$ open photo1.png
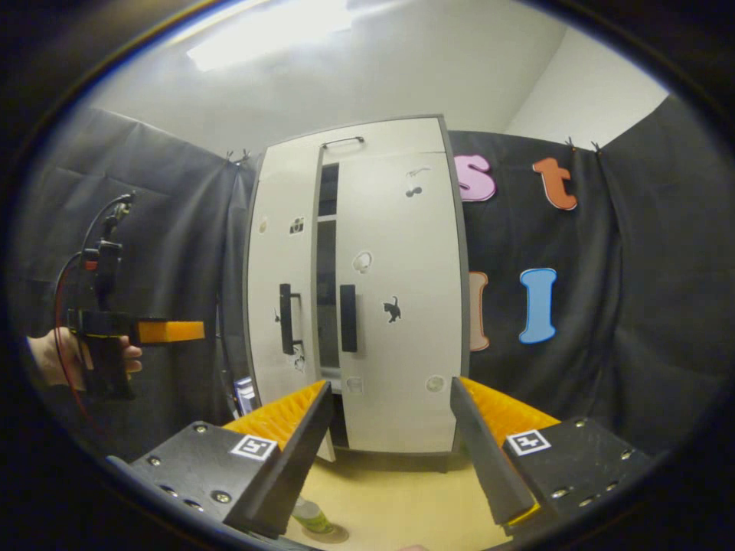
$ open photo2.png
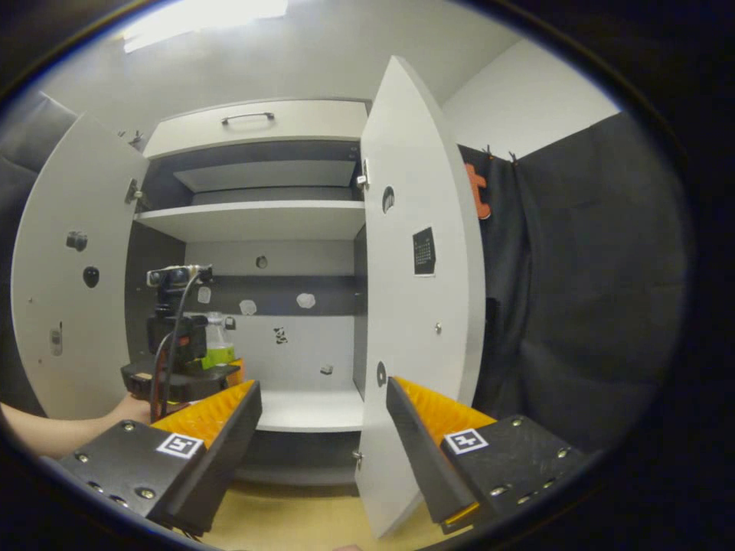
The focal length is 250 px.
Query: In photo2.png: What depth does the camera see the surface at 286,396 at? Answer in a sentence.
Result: The distance from the camera to the surface at 286,396 is 508 mm.
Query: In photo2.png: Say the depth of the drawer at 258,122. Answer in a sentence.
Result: The estimated depth of the drawer at 258,122 from the camera is 379 mm.
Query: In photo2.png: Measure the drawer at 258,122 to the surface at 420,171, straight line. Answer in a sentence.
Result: The drawer at 258,122 and the surface at 420,171 are 408 mm apart.
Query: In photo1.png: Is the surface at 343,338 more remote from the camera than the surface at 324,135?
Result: no
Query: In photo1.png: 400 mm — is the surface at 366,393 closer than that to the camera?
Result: no
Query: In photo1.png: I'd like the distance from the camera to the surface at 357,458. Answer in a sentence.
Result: The distance between the lens and the surface at 357,458 is 531 mm.
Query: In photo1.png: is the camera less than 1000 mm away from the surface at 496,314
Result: yes
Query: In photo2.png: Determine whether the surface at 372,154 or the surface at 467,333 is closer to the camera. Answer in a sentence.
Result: From the camera's viewpoint, the closer of the surface at 372,154 and the surface at 467,333 is the surface at 467,333.
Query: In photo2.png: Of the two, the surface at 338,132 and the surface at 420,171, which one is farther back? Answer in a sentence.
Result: As for the surface at 338,132 and the surface at 420,171, the farther away is the surface at 338,132.
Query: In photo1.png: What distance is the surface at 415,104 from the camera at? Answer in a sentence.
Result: Seen from the camera, the surface at 415,104 lies at a depth of 1501 mm.
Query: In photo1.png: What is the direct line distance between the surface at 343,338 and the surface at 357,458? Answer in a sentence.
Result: The surface at 343,338 and the surface at 357,458 are 461 mm apart.
